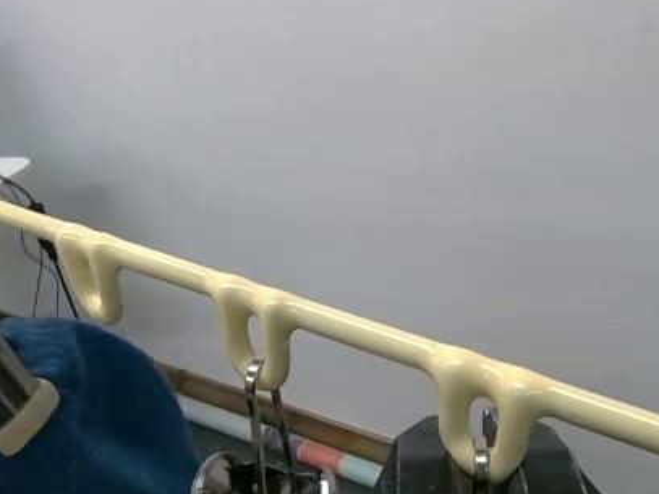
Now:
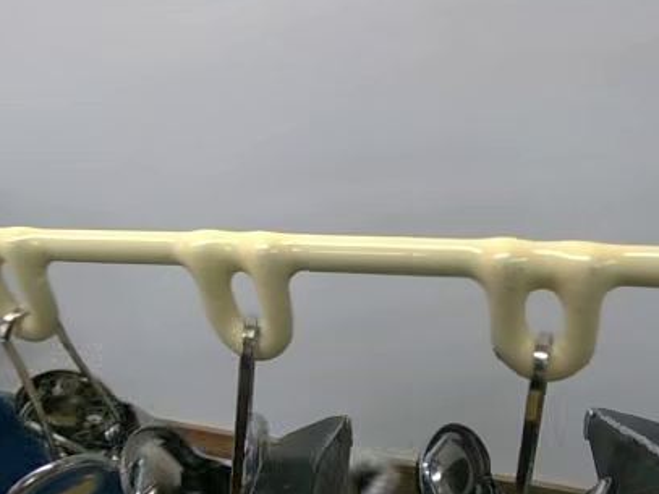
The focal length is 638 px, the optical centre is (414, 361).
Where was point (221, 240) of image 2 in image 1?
moved
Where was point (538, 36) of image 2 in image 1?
out of view
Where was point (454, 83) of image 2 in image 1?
[641, 110]
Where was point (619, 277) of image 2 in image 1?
moved
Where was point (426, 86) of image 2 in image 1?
[611, 111]
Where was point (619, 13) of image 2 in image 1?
out of view
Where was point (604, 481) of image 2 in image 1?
on the gripper
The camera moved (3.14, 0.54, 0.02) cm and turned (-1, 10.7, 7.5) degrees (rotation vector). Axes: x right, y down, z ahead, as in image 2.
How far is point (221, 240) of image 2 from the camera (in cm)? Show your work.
Match in image 1: it moved, so can't triangulate
Depth ≈ 11.2 cm
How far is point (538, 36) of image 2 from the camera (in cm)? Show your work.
Match in image 1: out of view, so can't triangulate
Depth ≈ 63.7 cm
